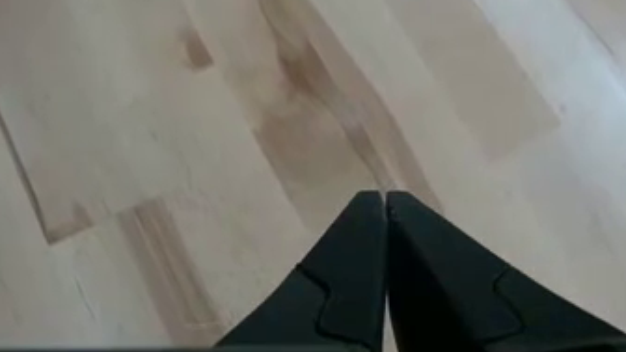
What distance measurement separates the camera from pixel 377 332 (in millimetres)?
64

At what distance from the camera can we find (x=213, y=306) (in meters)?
0.231

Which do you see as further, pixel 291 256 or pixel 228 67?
pixel 228 67

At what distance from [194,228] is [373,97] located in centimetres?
9.6

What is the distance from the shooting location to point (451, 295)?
73 mm

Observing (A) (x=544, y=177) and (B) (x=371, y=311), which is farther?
(A) (x=544, y=177)

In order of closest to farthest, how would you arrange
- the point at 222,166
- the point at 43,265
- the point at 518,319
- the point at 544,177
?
the point at 518,319
the point at 43,265
the point at 222,166
the point at 544,177

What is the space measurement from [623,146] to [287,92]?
160 mm

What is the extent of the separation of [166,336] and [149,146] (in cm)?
7.3

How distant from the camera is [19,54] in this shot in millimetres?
250

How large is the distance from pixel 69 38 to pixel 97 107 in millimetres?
34

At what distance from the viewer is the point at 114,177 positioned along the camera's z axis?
0.788ft

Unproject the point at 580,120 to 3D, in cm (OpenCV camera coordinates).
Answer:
(12.7, -2.6, 28.3)

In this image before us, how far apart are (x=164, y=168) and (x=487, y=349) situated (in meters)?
0.198

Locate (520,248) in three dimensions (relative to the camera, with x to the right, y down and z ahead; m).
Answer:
(0.087, 0.030, 0.256)

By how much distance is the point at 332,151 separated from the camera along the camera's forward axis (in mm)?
258

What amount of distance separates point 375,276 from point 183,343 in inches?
6.50

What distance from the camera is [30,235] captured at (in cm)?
22.8

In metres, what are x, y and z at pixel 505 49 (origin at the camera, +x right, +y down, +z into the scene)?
(0.094, -0.062, 0.289)

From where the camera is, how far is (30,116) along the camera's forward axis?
0.796ft

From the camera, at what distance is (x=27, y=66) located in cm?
24.9

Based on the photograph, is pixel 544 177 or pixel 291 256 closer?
pixel 291 256

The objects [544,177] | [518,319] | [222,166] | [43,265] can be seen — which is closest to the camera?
[518,319]
